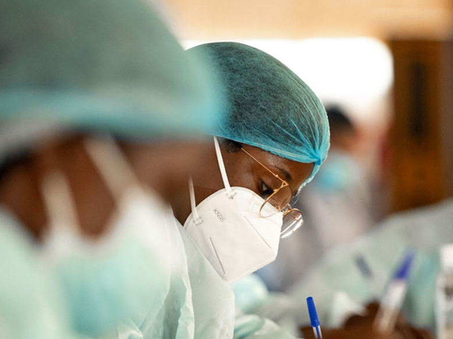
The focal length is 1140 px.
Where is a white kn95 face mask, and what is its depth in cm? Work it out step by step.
Pixel: (234, 229)
Edge pixels: (214, 139), (255, 269)
Span in pixels = √((255 - 214)² + (269 - 139)²) = 136 px
True span ≈ 16.1 cm
Depth = focal length × true span / span in pixels = 1140 × 16.1 / 136 = 135.0 cm
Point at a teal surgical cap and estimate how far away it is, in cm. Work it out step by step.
Pixel: (266, 104)
Edge pixels: (202, 45), (322, 160)
Span in pixels = √((322 - 202)² + (160 - 45)²) = 166 px
True span ≈ 19.6 cm
Depth = focal length × true span / span in pixels = 1140 × 19.6 / 166 = 134.6 cm
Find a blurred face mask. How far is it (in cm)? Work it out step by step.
Pixel: (109, 255)
Edge pixels: (105, 140), (105, 334)
Span in pixels = 334 - 140 = 194 px
True span ≈ 15.9 cm
Depth = focal length × true span / span in pixels = 1140 × 15.9 / 194 = 93.4 cm
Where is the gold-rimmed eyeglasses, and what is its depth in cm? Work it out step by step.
Pixel: (280, 203)
Edge pixels: (242, 147), (293, 231)
Span in pixels = √((293 - 242)² + (231 - 147)²) = 98 px
True span ≈ 11.7 cm
Depth = focal length × true span / span in pixels = 1140 × 11.7 / 98 = 136.1 cm
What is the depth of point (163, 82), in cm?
90.3
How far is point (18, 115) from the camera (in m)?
0.883
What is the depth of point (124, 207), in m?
0.918
